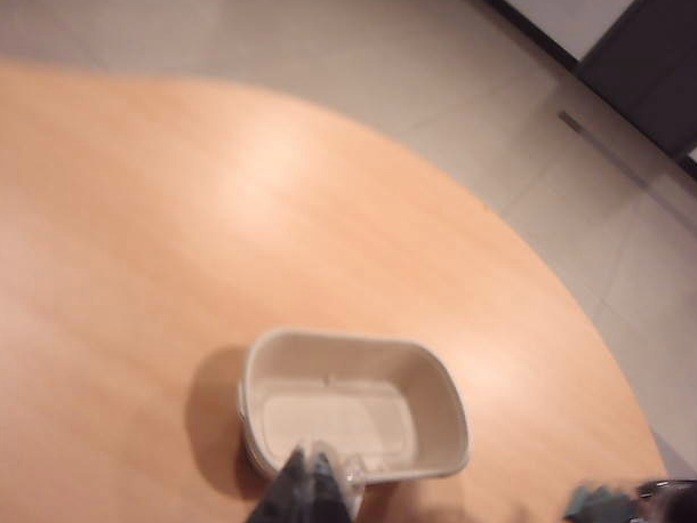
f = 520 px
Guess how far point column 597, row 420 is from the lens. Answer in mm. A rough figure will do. roughly 562 mm
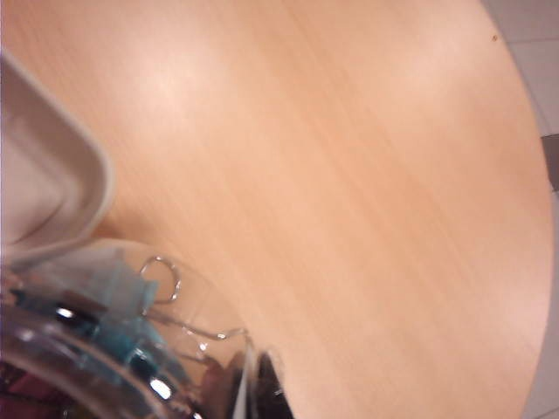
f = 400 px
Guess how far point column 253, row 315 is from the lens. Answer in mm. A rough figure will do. roughly 297 mm
